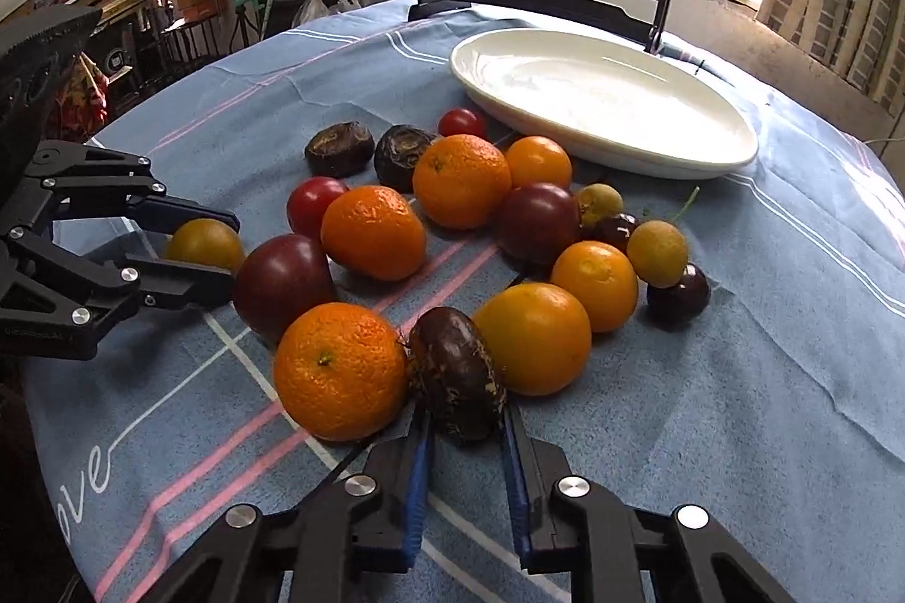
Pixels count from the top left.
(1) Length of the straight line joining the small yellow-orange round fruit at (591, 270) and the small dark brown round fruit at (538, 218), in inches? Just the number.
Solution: 1.4
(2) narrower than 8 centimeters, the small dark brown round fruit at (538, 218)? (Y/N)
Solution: Y
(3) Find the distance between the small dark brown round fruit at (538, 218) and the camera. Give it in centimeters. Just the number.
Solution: 15.6
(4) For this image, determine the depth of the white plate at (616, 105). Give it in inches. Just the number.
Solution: 11.2
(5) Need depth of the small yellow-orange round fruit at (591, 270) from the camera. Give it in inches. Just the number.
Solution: 5.3
